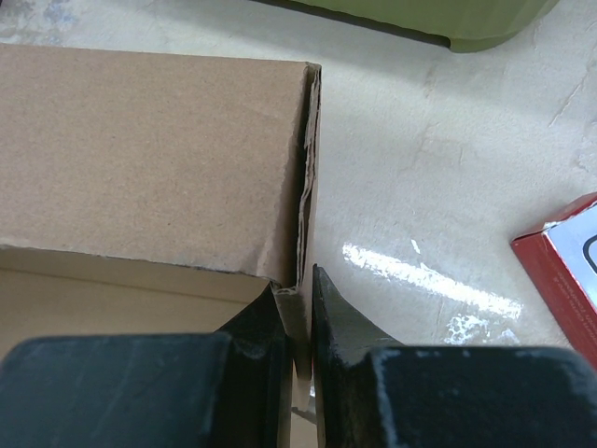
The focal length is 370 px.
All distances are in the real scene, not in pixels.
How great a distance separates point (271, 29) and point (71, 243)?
0.860 ft

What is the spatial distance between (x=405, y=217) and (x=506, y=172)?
0.238ft

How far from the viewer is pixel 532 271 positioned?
22.1 centimetres

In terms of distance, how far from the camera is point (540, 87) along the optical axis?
24.5 cm

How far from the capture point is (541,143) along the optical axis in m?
0.239

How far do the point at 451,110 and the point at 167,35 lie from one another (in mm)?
225

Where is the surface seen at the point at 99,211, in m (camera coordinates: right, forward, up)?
(-0.039, 0.069, 0.003)

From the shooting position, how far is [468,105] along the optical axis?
0.818 ft

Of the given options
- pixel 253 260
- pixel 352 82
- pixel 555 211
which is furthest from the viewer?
pixel 352 82

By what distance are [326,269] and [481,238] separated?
0.102m

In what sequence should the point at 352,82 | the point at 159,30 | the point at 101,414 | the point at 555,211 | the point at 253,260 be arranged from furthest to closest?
the point at 159,30 → the point at 352,82 → the point at 555,211 → the point at 253,260 → the point at 101,414

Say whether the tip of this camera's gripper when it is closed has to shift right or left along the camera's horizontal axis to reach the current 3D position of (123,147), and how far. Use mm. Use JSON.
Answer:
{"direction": "left", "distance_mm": 38}

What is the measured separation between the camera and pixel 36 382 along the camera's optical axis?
3.1cm

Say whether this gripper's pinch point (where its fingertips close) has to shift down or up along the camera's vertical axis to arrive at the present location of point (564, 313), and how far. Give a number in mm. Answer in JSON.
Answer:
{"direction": "down", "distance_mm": 30}

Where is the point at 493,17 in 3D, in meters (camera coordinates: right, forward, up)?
(0.108, 0.209, 0.122)

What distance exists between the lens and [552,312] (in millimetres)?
221

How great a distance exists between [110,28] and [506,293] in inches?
14.08

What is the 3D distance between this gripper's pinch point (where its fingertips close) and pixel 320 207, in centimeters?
10.7

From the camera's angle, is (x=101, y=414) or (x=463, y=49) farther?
(x=463, y=49)

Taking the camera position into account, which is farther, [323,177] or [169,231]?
[323,177]

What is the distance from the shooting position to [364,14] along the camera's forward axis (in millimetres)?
244

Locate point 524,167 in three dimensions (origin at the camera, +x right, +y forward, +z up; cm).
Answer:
(14.3, 23.8, 4.1)

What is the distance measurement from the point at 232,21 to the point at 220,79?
0.766 feet

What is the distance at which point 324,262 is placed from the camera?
246 mm

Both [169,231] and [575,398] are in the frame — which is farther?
[169,231]

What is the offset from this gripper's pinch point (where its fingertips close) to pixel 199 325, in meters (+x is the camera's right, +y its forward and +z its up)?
(-0.067, 0.086, -0.044)

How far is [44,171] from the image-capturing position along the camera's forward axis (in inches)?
2.97
